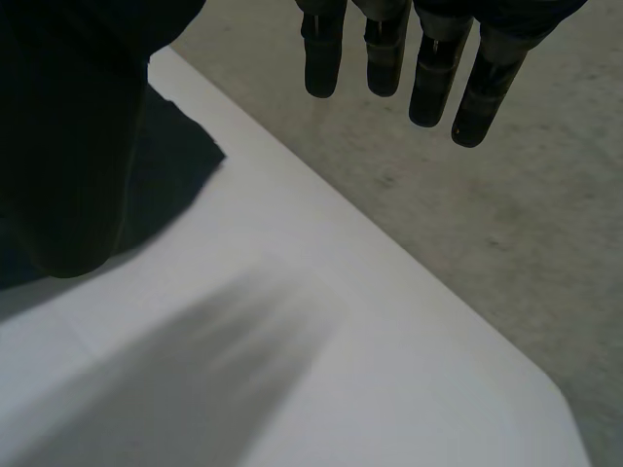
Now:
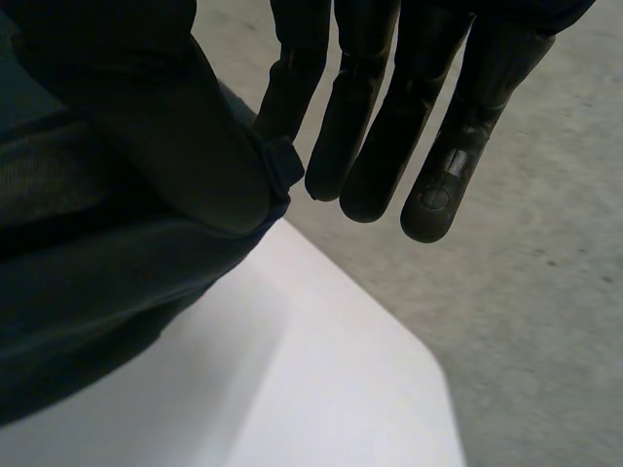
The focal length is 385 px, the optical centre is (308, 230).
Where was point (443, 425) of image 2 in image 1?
[571, 442]
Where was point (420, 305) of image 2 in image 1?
[538, 335]
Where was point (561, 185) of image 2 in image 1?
out of view
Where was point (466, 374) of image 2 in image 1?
[589, 403]
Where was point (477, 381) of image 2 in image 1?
[602, 412]
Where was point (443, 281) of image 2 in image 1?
[561, 314]
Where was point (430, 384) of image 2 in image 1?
[554, 406]
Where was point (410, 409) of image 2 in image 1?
[539, 422]
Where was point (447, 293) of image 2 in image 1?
[565, 325]
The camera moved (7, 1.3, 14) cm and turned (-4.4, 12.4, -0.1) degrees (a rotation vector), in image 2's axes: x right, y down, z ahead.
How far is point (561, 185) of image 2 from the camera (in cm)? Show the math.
Match in image 1: out of view, so can't triangulate
Depth ≈ 48.1 cm
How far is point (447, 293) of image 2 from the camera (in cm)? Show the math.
Match in image 1: (565, 325)
Lens distortion: small
Corrected for the turn = (565, 325) rotated by (4.4, -12.4, 0.1) degrees = (455, 286)
Disparity in x = 455 − 447 = 8 px, too small to triangulate
Depth ≈ 55.1 cm
